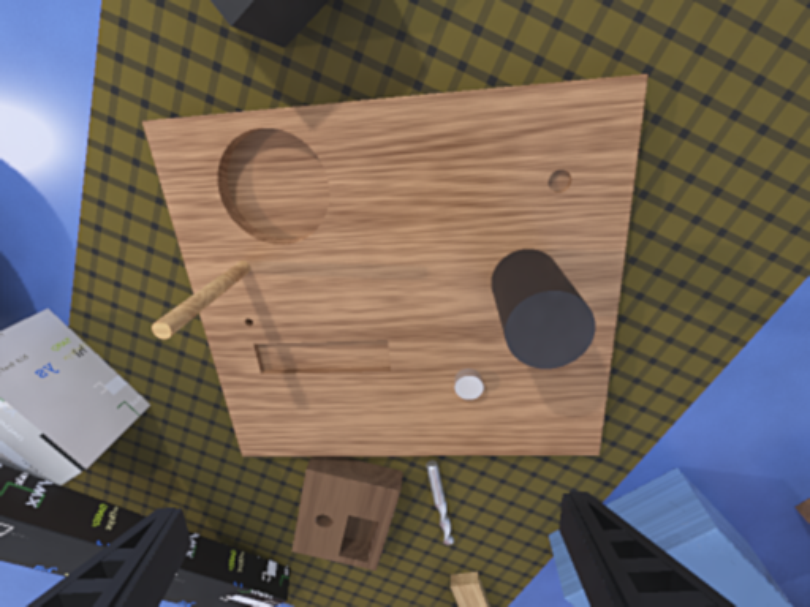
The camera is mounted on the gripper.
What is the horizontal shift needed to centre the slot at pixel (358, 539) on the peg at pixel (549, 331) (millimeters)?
191
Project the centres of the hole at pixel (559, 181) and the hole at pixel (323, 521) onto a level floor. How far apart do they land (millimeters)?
231
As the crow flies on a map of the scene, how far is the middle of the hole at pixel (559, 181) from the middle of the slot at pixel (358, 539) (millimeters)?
234
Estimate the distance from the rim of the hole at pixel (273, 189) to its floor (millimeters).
10
